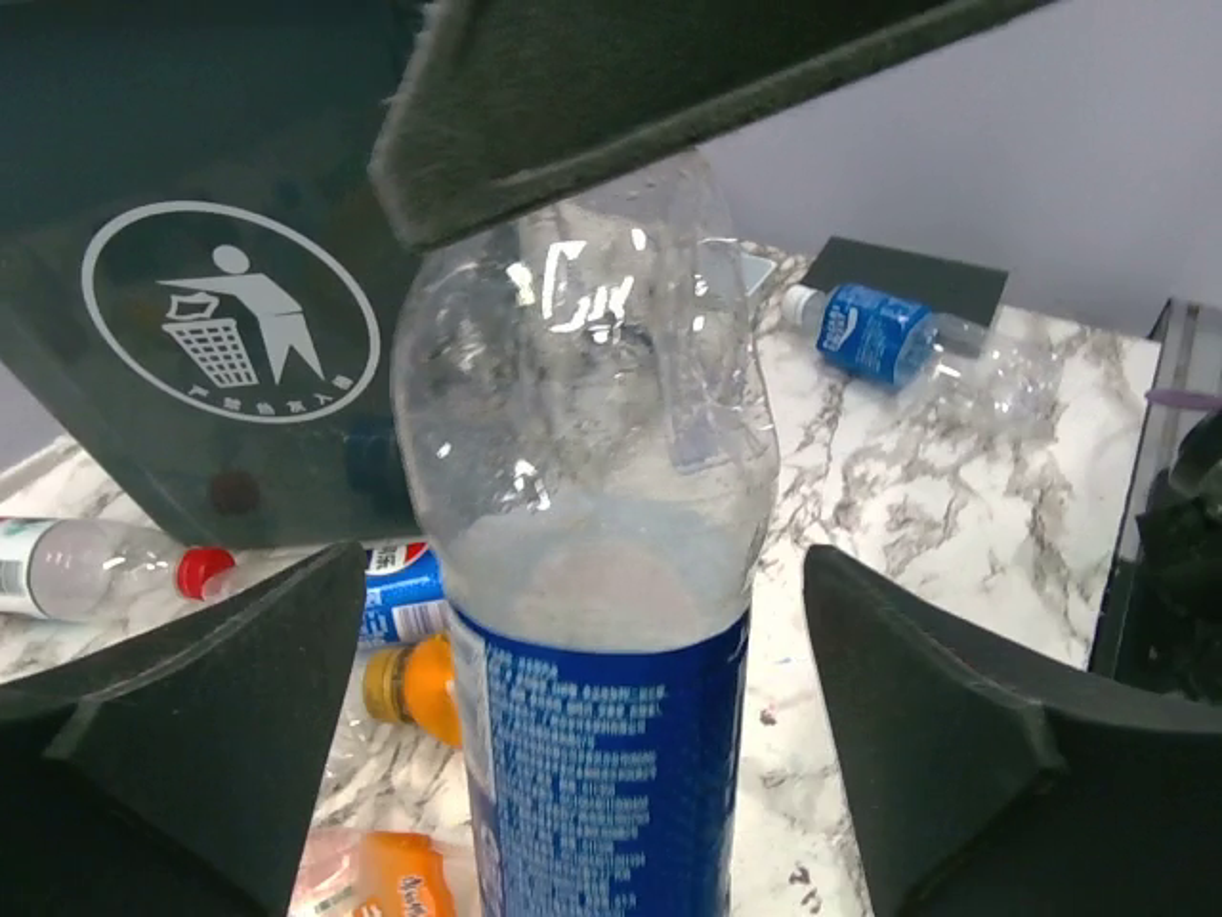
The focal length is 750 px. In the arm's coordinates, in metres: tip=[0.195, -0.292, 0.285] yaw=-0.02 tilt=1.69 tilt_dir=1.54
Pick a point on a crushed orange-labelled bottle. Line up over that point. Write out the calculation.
Crushed orange-labelled bottle: pixel (409, 679)
Where the gripper would land: (583, 562)
Offset right in the image ≈ -0.115 m
Offset up in the image ≈ 0.111 m (measured in the arm's xy plane; from this camera angle, the point appears below the landing spot)
Image right, in the arm's axes = (cos(yaw), sin(yaw)) = (cos(-0.02), sin(-0.02)) = (1.000, -0.020)
Image up, in the arm's axes = (-sin(yaw), cos(yaw)) = (0.020, 1.000)
Move = offset right × image right + offset up × image up = -0.115 × (1.000, -0.020) + 0.111 × (0.020, 1.000) = (-0.113, 0.113) m
Goal = tip + move = (0.195, -0.292) + (-0.113, 0.113) = (0.082, -0.179) m
Distance to move = √((-0.113)² + 0.113²) = 0.160 m
Lined up to begin with (within 0.02 m)? 0.160 ≥ 0.02, so no
